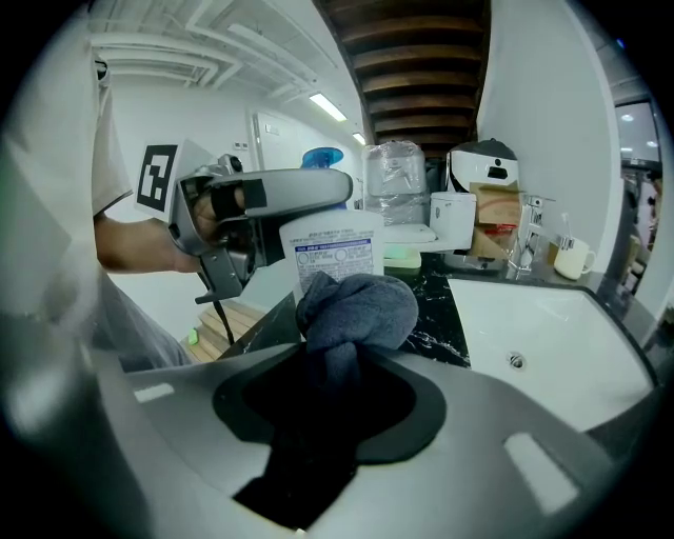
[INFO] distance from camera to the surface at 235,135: 133.8 cm
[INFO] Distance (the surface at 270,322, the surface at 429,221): 132.5 cm
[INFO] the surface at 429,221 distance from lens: 114.1 cm
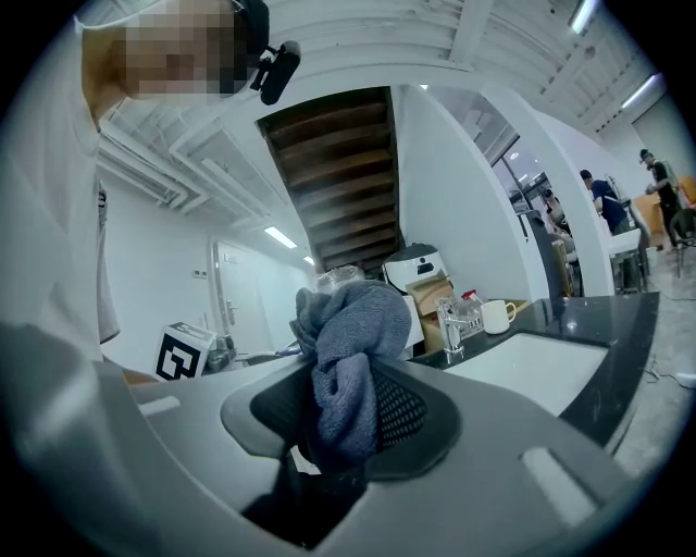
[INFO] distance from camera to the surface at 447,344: 44.6 cm
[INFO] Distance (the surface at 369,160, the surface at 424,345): 181.3 cm
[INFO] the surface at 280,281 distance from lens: 355.2 cm
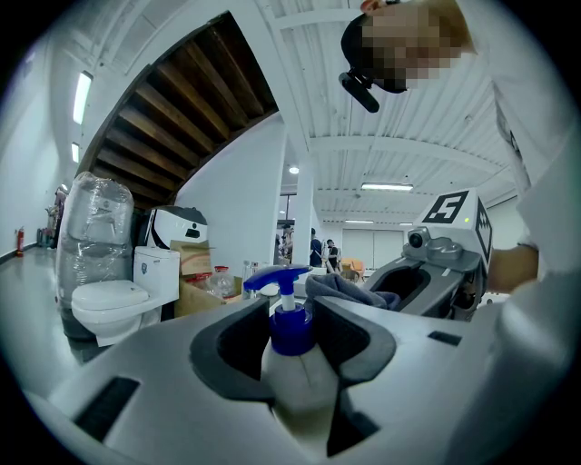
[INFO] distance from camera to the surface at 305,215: 209.7 cm
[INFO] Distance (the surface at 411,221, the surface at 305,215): 424.8 cm
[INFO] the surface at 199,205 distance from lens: 155.0 cm
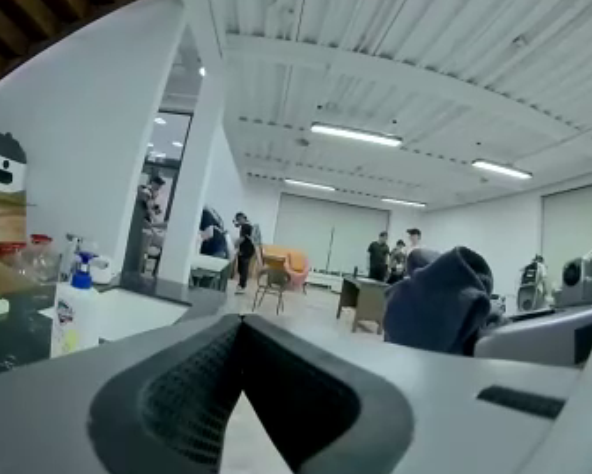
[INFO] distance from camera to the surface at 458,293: 14.6 cm
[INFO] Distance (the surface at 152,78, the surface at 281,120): 260.6 cm
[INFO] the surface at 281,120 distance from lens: 371.3 cm
